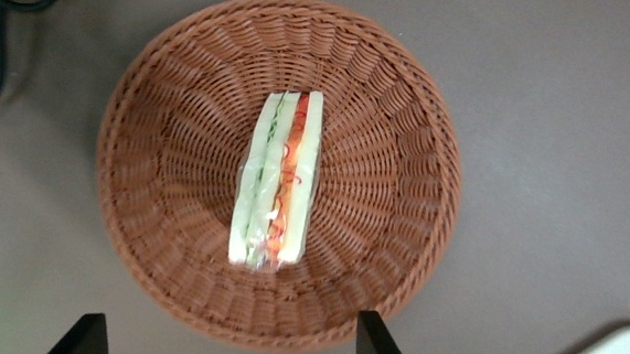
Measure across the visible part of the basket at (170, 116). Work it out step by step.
True span ≈ 28.7 cm
Opposite edges: (122, 257), (434, 85)
Span in the image = √((434 − 122)² + (257 − 85)²) = 356 px
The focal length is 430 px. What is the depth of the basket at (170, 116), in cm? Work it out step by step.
Depth = focal length × true span ÷ span in the image = 430 × 28.7 ÷ 356 = 34.7 cm
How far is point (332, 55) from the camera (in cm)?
35.3
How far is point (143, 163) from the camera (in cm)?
37.5
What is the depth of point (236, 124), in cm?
37.3
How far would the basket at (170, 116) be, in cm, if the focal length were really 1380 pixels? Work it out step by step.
Depth = focal length × true span ÷ span in the image = 1380 × 28.7 ÷ 356 = 111.3 cm
